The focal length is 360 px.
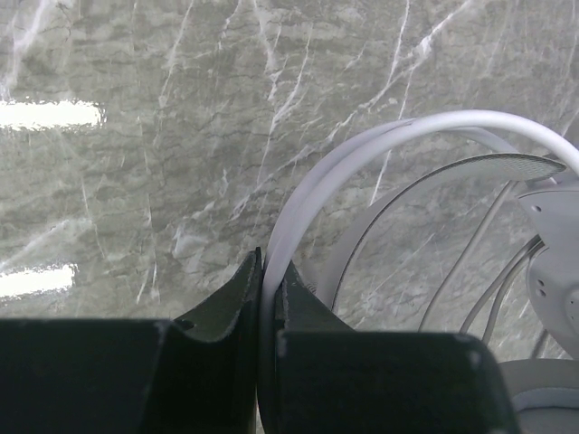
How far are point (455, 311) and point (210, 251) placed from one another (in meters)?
0.28

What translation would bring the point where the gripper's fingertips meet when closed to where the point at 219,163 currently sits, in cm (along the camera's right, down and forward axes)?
(-4.2, -5.7, 10.0)

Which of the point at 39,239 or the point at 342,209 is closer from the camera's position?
the point at 39,239

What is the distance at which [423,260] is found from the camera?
34.7cm

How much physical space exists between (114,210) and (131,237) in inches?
0.83

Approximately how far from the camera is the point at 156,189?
236mm

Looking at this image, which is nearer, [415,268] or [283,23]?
[283,23]

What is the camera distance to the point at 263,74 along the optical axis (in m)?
0.25

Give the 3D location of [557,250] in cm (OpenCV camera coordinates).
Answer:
(13.7, 1.6, 17.8)

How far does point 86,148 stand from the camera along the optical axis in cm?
21.5

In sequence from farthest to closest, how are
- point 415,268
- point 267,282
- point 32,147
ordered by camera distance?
1. point 415,268
2. point 32,147
3. point 267,282

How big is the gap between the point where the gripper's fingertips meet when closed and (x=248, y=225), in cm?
12.1

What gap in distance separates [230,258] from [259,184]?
59 mm

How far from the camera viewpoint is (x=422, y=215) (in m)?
0.33

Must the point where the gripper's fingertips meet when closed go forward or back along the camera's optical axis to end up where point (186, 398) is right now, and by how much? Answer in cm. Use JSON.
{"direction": "back", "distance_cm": 11.0}

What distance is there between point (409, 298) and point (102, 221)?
28.0 centimetres

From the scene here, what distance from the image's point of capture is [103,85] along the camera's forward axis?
212 millimetres

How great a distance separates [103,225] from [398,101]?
0.25 m

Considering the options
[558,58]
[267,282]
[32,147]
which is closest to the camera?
[267,282]

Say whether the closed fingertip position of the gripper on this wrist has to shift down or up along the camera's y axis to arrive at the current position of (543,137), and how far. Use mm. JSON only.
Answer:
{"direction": "up", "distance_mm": 50}

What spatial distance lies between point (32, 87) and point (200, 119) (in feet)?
0.31

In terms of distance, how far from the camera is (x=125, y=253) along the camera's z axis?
236mm

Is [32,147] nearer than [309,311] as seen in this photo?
No

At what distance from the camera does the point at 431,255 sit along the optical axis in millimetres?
349

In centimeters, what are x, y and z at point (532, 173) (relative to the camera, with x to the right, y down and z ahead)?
(10.7, -2.0, 15.4)

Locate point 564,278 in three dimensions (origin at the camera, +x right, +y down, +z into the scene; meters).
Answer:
(0.142, 0.031, 0.180)

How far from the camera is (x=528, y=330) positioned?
0.45 meters
